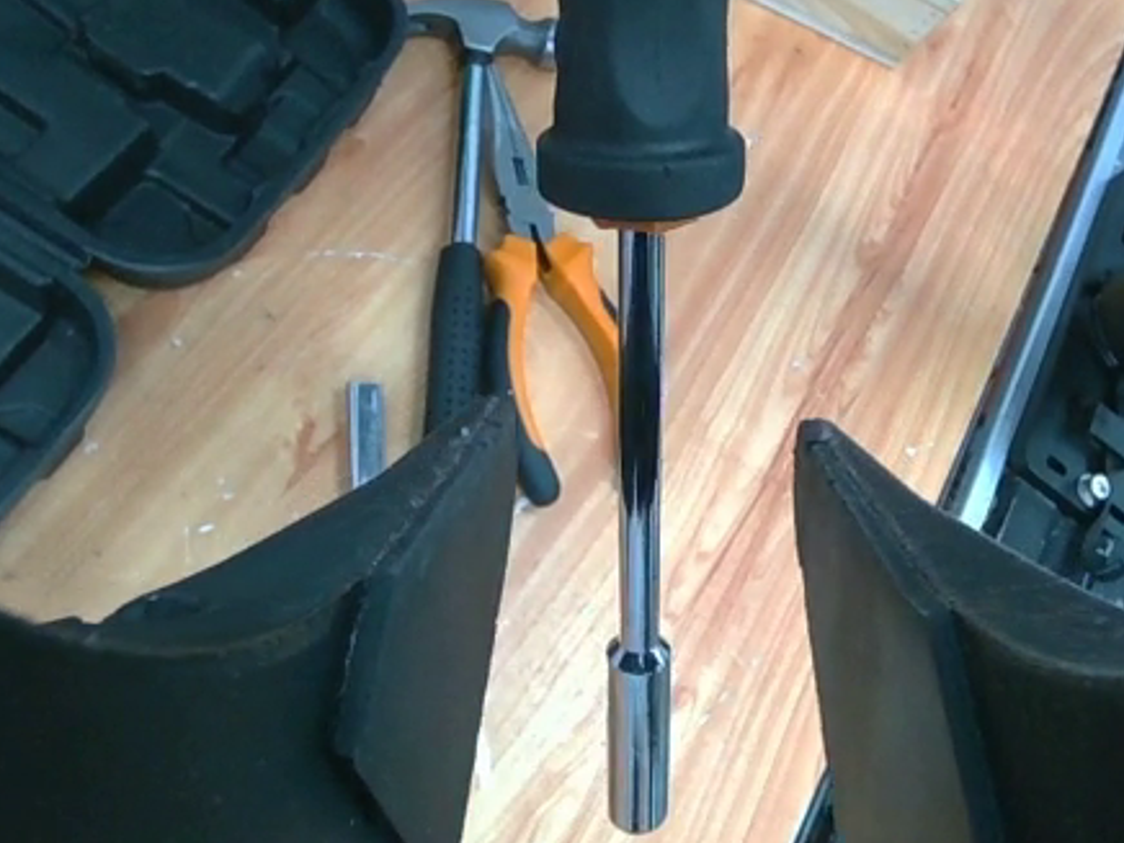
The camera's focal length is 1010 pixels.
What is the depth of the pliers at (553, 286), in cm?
36.5
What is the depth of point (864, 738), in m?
0.094
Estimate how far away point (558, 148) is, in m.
0.112
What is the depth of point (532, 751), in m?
0.307
